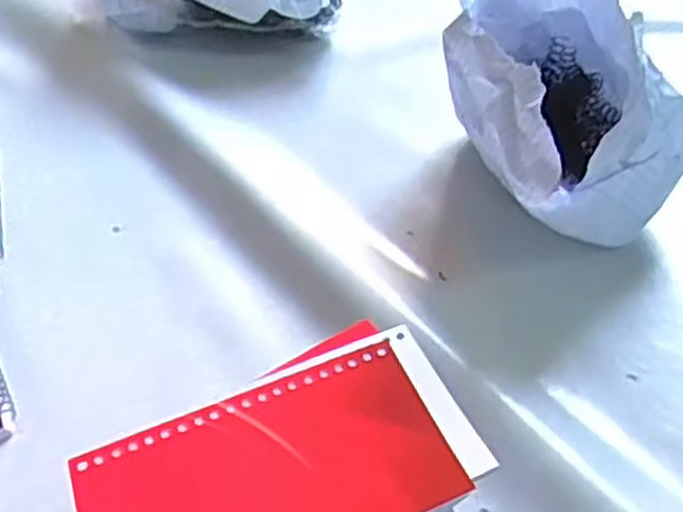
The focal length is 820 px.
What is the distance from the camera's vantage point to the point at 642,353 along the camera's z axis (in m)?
0.491

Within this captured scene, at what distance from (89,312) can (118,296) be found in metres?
0.021

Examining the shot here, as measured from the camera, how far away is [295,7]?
724mm

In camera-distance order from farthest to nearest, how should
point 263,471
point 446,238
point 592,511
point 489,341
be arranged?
point 446,238
point 489,341
point 592,511
point 263,471

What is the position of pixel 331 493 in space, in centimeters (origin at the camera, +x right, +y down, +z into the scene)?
(-0.3, 8.4, 28.8)

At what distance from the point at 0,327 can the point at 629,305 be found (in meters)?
0.412

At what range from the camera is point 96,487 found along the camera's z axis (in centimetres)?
30.1

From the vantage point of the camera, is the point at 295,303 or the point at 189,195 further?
the point at 189,195

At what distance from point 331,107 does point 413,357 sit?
40.6 centimetres

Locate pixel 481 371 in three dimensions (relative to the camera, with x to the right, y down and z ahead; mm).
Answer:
(85, 70, 490)

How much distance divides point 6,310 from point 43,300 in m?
0.024

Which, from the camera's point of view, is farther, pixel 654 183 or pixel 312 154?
pixel 312 154

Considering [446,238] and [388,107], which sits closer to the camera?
[446,238]

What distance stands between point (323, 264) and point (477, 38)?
0.181m

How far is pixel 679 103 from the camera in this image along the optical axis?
1.642 feet

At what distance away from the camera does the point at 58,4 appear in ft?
2.762

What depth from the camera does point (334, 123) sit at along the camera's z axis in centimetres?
68.1

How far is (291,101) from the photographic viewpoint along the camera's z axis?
0.709 metres

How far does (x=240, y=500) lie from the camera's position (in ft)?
0.959

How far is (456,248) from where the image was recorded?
569mm

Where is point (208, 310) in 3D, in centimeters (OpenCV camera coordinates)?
(-8.7, 3.6, 54.9)

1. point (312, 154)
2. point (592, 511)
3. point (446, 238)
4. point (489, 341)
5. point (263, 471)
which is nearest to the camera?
point (263, 471)

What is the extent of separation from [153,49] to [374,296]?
0.372m
